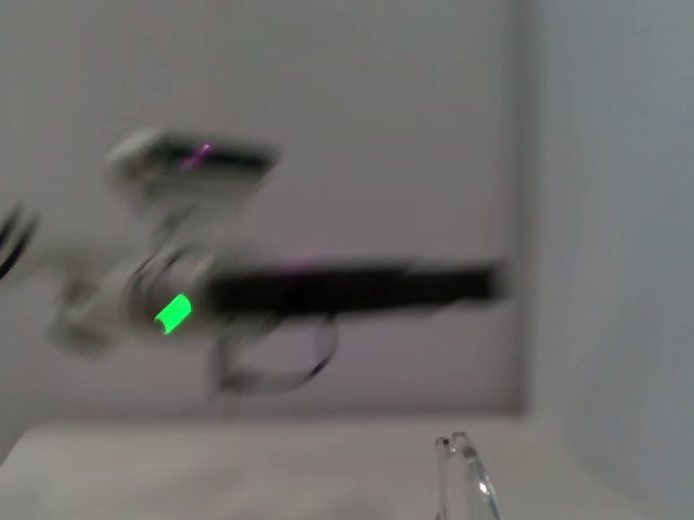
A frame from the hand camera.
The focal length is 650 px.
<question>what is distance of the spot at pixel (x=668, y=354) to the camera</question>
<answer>Depth: 571 mm.</answer>
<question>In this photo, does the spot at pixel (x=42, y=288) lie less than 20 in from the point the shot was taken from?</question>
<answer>No</answer>
